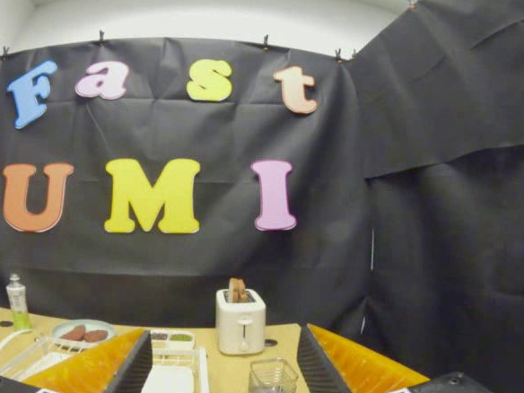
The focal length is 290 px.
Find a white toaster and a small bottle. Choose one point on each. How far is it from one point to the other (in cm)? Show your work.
White toaster: pixel (240, 319), depth ≈ 69.7 cm
Small bottle: pixel (17, 302), depth ≈ 64.1 cm
Difference in the image plane ≈ 64.6 cm
Depth difference = 69.7 - 64.1 = 5.6 cm
Straight-line distance = √(difference in the image plane² + depth difference²) = √(64.6² + 5.6²) = 64.8 cm
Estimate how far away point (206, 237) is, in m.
1.048
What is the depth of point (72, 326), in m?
0.767
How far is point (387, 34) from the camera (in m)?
0.844
